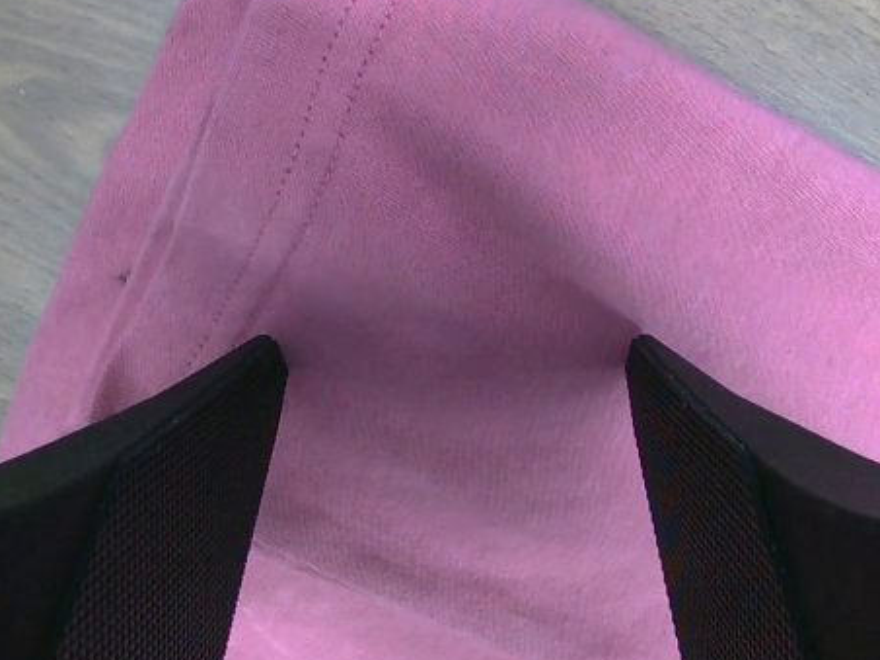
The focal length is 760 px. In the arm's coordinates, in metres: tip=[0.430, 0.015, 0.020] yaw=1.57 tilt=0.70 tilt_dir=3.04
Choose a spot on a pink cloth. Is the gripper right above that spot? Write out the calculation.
Pink cloth: at (402, 162)
Going straight down, the gripper lands at: (451, 337)
Offset right in the picture ≈ -0.009 m
Offset up in the picture ≈ 0.036 m
Picture right, in the arm's axes = (cos(yaw), sin(yaw)) = (cos(1.57), sin(1.57)) = (0.001, 1.000)
Picture up, in the arm's axes = (-sin(yaw), cos(yaw)) = (-1.000, 0.001)
Move = offset right × picture right + offset up × picture up = -0.009 × (0.001, 1.000) + 0.036 × (-1.000, 0.001) = (-0.036, -0.009) m
New position = tip + move = (0.430, 0.015) + (-0.036, -0.009) = (0.394, 0.006) m
Length of the move = √((-0.036)² + (-0.009)²) = 0.037 m
Lined up (within 0.02 m)? 0.037 ≥ 0.02, so no
